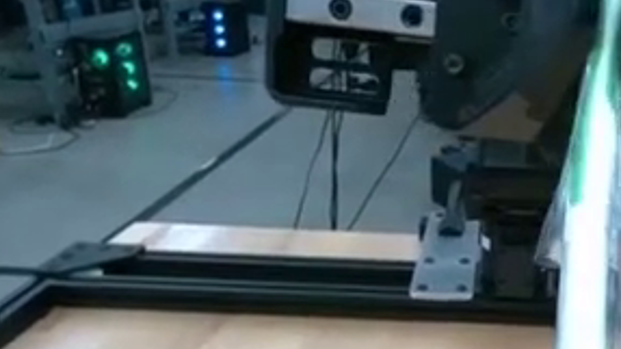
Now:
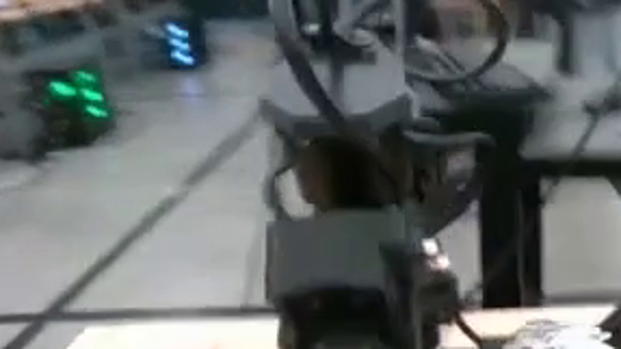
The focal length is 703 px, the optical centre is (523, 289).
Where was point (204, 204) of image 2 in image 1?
[234, 180]
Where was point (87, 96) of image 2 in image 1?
[126, 68]
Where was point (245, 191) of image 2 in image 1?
[275, 169]
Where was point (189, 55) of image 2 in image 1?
[226, 41]
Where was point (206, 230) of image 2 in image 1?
[235, 205]
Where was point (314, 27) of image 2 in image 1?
moved
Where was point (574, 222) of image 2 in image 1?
hidden
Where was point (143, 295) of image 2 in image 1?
hidden
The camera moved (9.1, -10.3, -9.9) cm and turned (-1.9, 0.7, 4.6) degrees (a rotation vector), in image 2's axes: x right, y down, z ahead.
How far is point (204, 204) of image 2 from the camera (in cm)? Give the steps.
Match in image 1: (234, 180)
Lens distortion: small
With the camera's turn undone = (234, 180) rotated by (1.9, -0.7, -4.6) degrees = (214, 180)
Shift in y = 180 - 204 = -24 px
Pixels from centre = 180 - 289 = -109 px
Depth = (focal length * move down - pixels from centre * move ahead) / shift = (703 * (-10.3) - (-109) * (-9.9)) / (-24) = (-7240.9 - 1079.1) / (-24) = -8320 / (-24) = 346.7 cm
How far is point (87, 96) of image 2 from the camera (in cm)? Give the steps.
Match in image 1: (126, 68)
Lens distortion: small
With the camera's turn undone = (126, 68) rotated by (1.9, -0.7, -4.6) degrees = (93, 74)
Shift in y = 74 - 96 = -22 px
Pixels from centre = 74 - 289 = -215 px
Depth = (focal length * move down - pixels from centre * move ahead) / shift = (703 * (-10.3) - (-215) * (-9.9)) / (-22) = (-7240.9 - 2128.5) / (-22) = -9369.4 / (-22) = 425.9 cm
